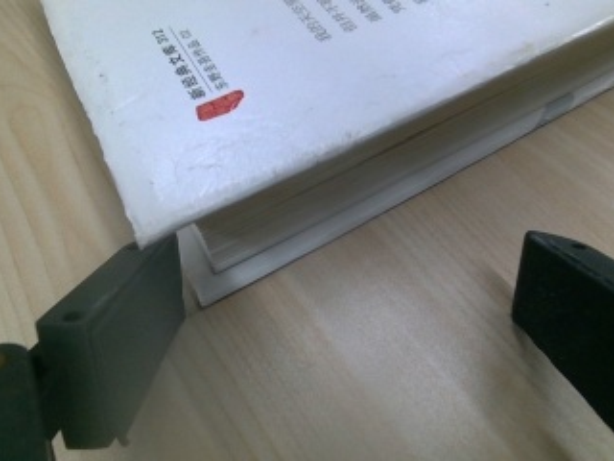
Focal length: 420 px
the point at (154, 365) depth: 7.8 centimeters.
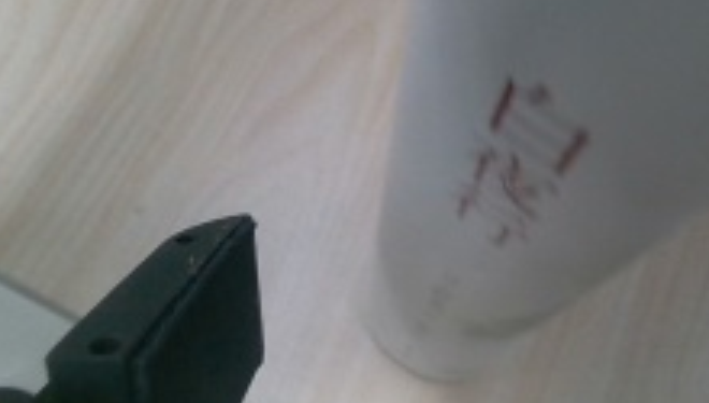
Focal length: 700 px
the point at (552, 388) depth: 22.7 centimeters.
